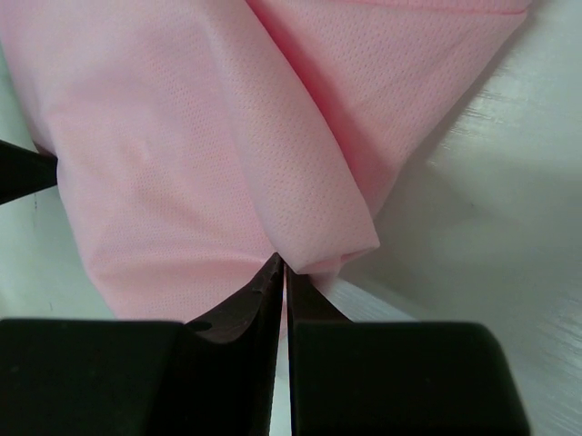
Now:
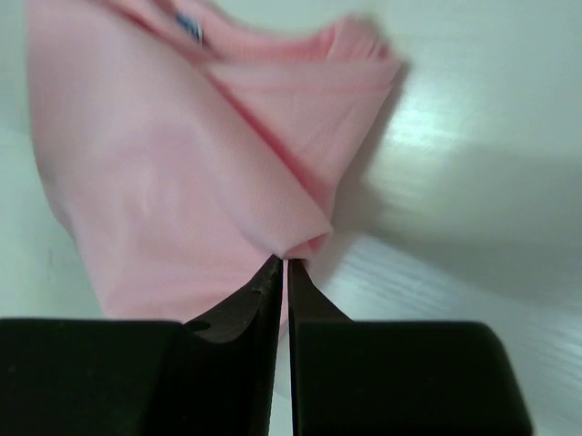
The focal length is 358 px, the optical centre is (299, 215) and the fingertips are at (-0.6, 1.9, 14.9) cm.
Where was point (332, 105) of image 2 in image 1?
[434, 30]
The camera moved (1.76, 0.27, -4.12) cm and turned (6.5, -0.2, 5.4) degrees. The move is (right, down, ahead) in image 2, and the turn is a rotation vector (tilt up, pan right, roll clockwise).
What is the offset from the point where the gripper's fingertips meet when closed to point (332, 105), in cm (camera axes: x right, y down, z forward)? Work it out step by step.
Match in image 1: (434, 30)
Lens distortion: small
Without the rotation = (434, 30) rotated by (-6.5, 0.2, -5.4) degrees = (413, 67)
Disparity in x = 413 - 332 = 81 px
Pixels from centre = 413 - 299 = 114 px
Depth = (focal length * move right - pixels from centre * move ahead) / disparity = (358 * 1.76 - 114 * (-4.12)) / 81 = (630.08 - (-469.68)) / 81 = 1099.76 / 81 = 13.6 cm
Right of the camera = (x - centre x) * depth / focal length = (332 - 299) * 13.6 / 358 = 1.3 cm
Down from the camera = (y - centre y) * depth / focal length = (105 - 215) * 13.6 / 358 = -4.2 cm
From the fingertips = (right, down, depth) - fingertips = (1.3, -4.2, 13.6) - (-0.6, 1.9, 14.9) = (1.9, -6.1, -1.3) cm
Between the fingers? no
